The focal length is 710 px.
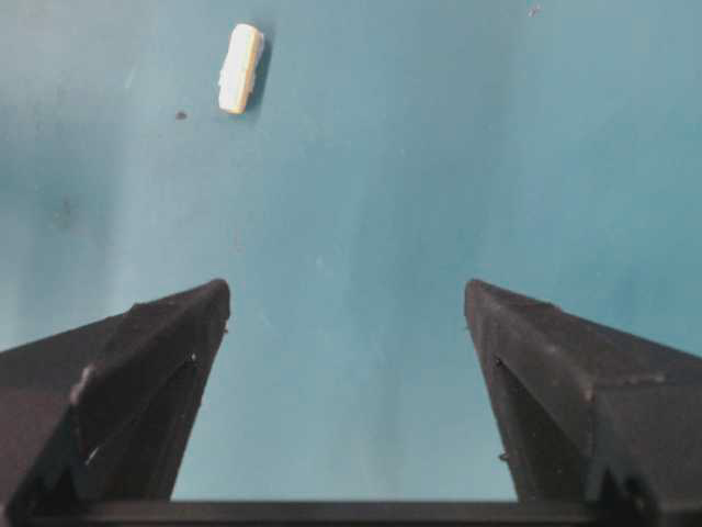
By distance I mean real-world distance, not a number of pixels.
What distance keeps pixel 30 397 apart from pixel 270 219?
12.4 centimetres

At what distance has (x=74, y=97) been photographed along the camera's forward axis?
0.206 metres

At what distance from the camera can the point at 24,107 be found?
8.13 inches

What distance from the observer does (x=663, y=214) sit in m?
0.202

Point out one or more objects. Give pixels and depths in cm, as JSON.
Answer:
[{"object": "rod", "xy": [239, 67], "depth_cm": 19.8}]

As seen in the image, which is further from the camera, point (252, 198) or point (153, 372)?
point (252, 198)

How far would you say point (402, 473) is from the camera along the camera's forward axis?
208 mm

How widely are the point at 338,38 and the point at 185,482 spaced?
13.7cm

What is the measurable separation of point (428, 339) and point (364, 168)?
53 mm

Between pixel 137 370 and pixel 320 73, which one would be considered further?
pixel 320 73

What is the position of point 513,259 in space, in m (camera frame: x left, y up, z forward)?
(-0.048, 0.004, 0.204)

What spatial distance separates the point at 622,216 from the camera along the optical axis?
203 mm

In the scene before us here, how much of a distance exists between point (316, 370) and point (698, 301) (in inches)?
4.36

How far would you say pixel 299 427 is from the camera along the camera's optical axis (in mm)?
209

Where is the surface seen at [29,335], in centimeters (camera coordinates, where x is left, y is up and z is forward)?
(9.4, -1.9, 21.1)

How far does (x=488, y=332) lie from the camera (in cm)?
14.0

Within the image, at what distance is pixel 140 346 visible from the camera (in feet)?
0.377
